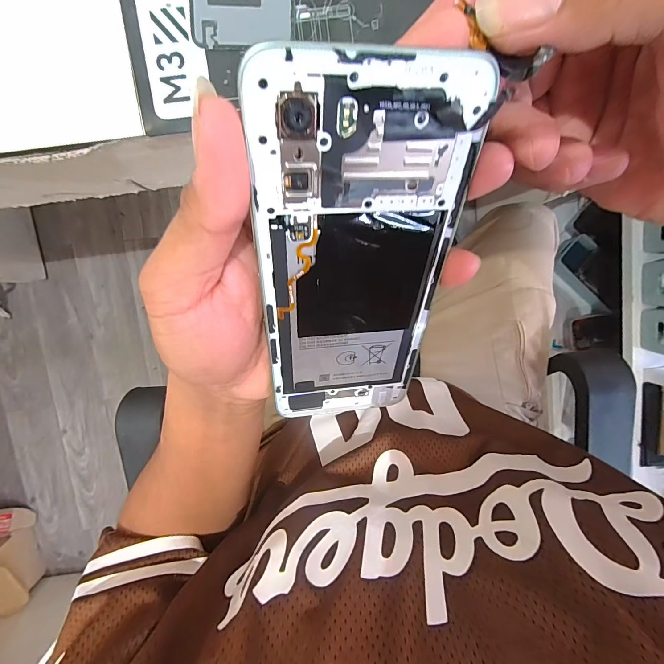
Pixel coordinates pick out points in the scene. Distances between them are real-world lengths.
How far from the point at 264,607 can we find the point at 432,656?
0.080 metres

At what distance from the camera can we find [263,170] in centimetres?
10.7

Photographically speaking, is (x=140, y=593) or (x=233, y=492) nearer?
(x=140, y=593)

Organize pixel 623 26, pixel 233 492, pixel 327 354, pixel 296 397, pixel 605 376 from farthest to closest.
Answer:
pixel 605 376 → pixel 233 492 → pixel 296 397 → pixel 327 354 → pixel 623 26

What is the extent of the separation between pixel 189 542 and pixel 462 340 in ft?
1.237

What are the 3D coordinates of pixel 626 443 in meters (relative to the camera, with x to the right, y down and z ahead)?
(0.331, 0.125, 0.383)

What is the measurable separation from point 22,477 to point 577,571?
1.511 metres

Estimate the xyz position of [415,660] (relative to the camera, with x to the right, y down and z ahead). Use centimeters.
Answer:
(3.4, 13.5, 14.0)

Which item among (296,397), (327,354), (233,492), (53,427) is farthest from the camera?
(53,427)

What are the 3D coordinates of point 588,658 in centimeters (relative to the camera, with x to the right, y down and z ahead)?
(10.1, 12.9, 13.5)

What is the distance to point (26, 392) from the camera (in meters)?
1.065

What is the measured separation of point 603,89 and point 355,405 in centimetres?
17.9

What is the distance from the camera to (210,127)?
9.2 cm

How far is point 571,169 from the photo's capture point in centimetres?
11.8

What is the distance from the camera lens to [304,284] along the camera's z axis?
138 millimetres

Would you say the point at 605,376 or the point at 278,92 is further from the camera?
the point at 605,376

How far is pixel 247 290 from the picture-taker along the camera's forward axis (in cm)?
13.8

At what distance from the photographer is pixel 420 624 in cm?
15.2

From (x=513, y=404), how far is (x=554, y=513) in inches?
11.06

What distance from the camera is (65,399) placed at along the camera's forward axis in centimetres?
107.5

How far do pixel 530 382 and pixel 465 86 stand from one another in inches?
17.19

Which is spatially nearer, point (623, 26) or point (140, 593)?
point (623, 26)

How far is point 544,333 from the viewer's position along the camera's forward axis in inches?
18.22
